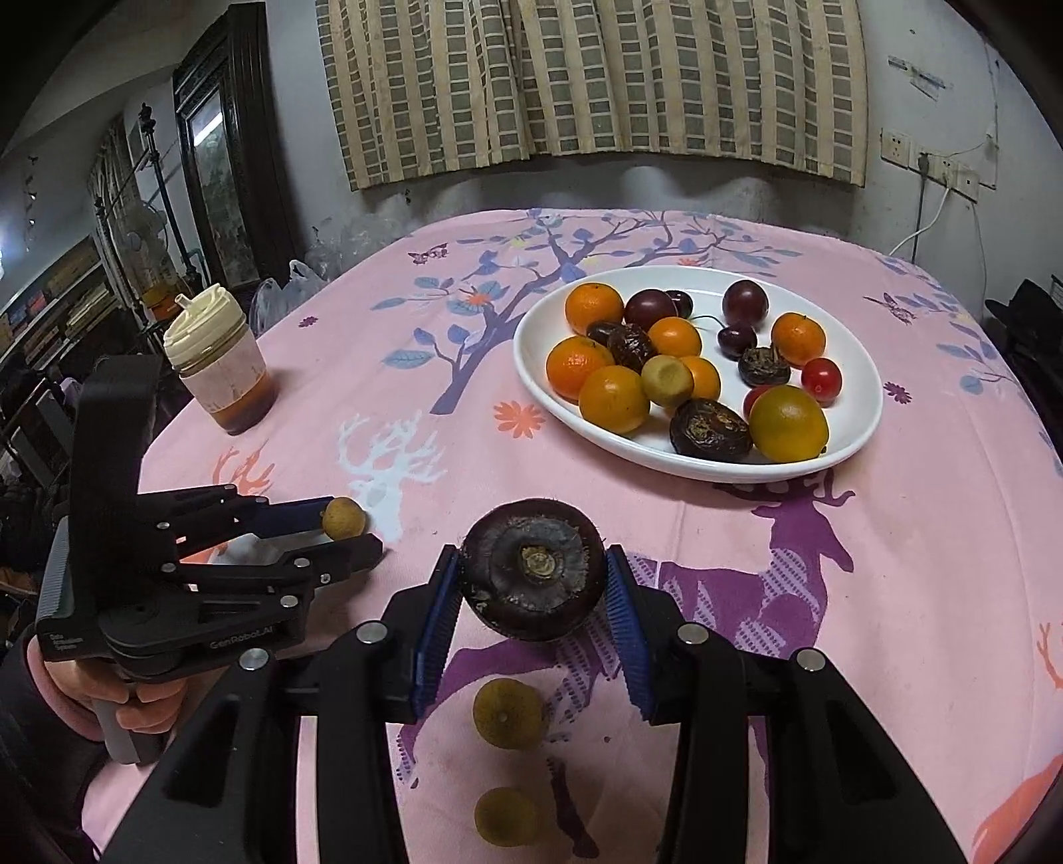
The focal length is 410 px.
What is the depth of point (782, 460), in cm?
16.6
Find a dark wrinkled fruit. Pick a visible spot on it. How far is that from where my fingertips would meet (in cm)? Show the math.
Where the fingertips would meet: pixel (537, 565), depth ≈ 12.9 cm
Dark wrinkled fruit: pixel (533, 559), depth ≈ 11.1 cm
Forward = object depth - fingertip depth = 11.1 - 12.9 = -1.8 cm
Right of the fingertips ≈ -0.1 cm
Down from the fingertips ≈ -0.7 cm
Distance = √(forward² + right² + down²) = √((-1.8)² + (-0.1)² + (-0.7)²) = 1.9 cm
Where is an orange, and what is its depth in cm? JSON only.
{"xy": [592, 301], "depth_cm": 28.4}
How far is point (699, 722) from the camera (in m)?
0.05
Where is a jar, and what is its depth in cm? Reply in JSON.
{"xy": [212, 349], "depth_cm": 24.6}
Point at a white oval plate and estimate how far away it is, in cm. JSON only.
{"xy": [854, 415], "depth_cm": 19.0}
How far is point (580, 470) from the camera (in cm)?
21.8
